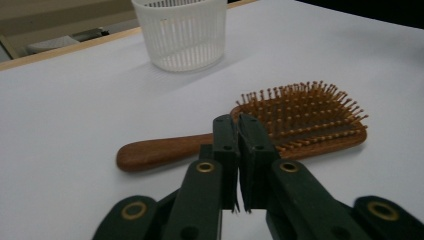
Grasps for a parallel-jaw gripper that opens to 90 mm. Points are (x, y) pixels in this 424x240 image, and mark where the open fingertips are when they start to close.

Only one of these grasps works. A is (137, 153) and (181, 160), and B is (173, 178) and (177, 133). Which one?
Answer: B

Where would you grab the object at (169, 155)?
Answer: [[160, 133], [162, 185]]

